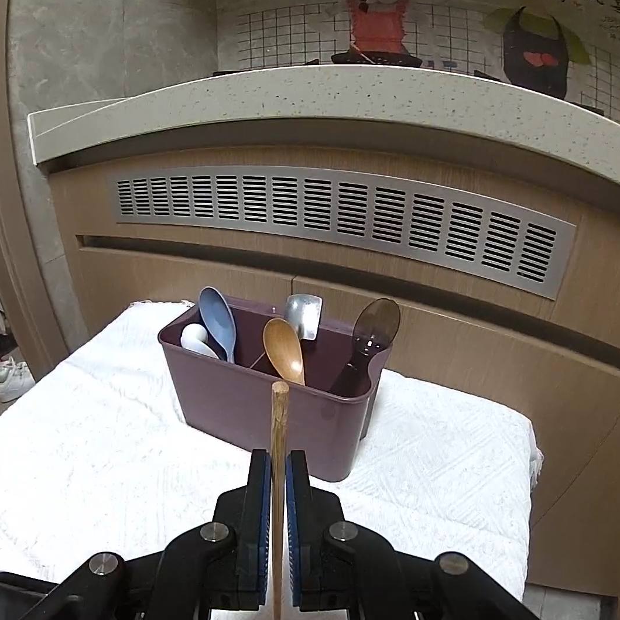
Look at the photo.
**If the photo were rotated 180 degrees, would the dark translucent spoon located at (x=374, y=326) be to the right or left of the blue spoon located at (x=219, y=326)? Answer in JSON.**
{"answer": "left"}

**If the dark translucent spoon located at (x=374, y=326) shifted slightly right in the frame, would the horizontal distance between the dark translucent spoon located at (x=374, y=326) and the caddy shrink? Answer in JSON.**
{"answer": "no"}

